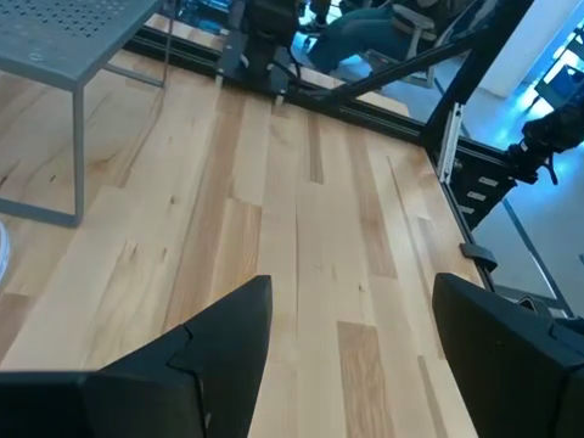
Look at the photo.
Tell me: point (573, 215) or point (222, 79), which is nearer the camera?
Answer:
point (222, 79)
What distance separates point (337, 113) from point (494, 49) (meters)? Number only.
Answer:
0.287
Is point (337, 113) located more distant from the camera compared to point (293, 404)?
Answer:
Yes.
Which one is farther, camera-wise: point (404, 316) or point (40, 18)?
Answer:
point (404, 316)
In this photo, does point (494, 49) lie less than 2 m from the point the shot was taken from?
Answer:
Yes.
